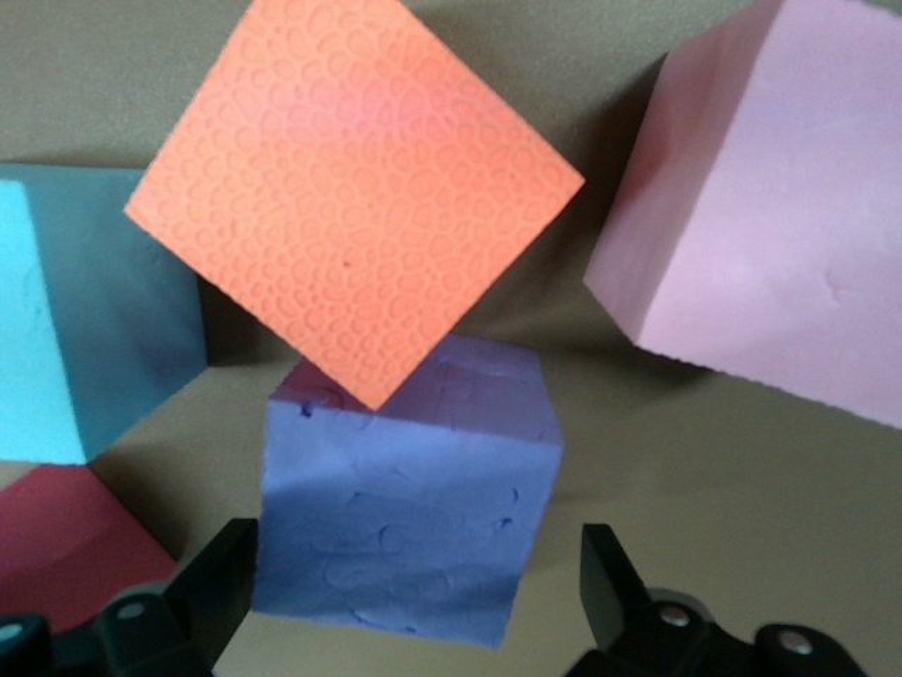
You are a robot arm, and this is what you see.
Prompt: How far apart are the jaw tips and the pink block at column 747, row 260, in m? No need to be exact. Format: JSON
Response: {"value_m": 0.12}

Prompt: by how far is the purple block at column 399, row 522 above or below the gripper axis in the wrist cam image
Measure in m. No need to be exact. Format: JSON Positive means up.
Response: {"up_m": 0.03}

